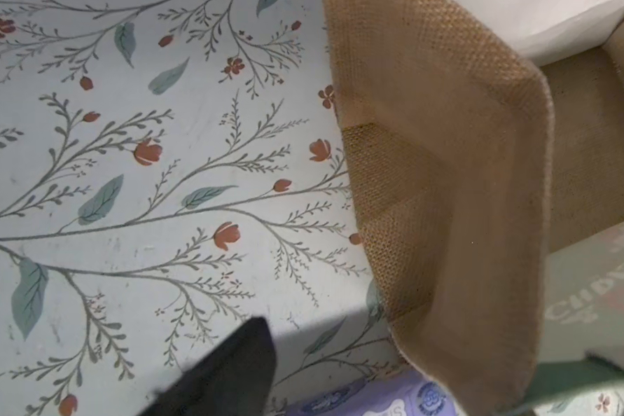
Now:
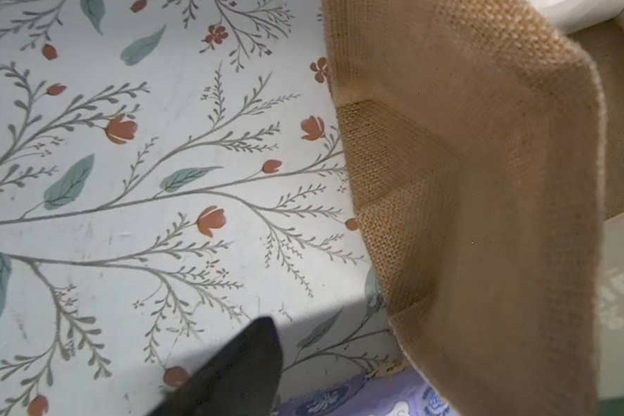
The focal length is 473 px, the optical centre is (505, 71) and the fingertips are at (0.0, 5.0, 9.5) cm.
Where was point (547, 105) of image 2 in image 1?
[514, 115]
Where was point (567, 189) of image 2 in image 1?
[524, 181]
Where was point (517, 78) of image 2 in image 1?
[488, 93]
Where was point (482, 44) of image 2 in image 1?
[458, 65]
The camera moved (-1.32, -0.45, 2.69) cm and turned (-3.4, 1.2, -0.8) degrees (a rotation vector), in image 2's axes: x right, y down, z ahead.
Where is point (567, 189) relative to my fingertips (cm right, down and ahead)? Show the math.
Match in image 1: (524, 181)
Lens distortion: small
Without the rotation = (524, 181) rotated by (3.4, -1.2, 0.8) degrees = (513, 152)
Shift in x = 513 - 567 = -54 px
Pixels from centre = 513 - 505 = 8 px
Depth = (focal length * move right - pixels from centre * move ahead) / shift = (473 * (-1.32) - 8 * 2.69) / (-54) = (-624.36 - 21.52) / (-54) = -645.88 / (-54) = 12.0 cm
Right of the camera: about 1.6 cm
Down from the camera: about 2.8 cm
Offset = (right, down, depth) - fingertips = (1.6, 2.8, 12.0) - (0.0, 5.0, 9.5) = (1.6, -2.2, 2.5) cm
Between the fingers? no
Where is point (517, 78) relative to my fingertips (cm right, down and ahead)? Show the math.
Match in image 1: (488, 93)
Lens distortion: small
Without the rotation = (488, 93) rotated by (3.4, -1.2, 0.8) degrees = (478, 65)
Shift in x = 478 - 517 = -39 px
Pixels from centre = 478 - 505 = -27 px
Depth = (focal length * move right - pixels from centre * move ahead) / shift = (473 * (-1.32) - (-27) * 2.69) / (-39) = (-624.36 - (-72.63)) / (-39) = -551.73 / (-39) = 14.1 cm
Right of the camera = (x - centre x) * depth / focal length = (517 - 505) * 14.1 / 473 = 0.4 cm
Down from the camera = (y - centre y) * depth / focal length = (78 - 71) * 14.1 / 473 = 0.2 cm
Offset = (right, down, depth) - fingertips = (0.4, 0.2, 14.1) - (0.0, 5.0, 9.5) = (0.4, -4.8, 4.6) cm
Between the fingers? no
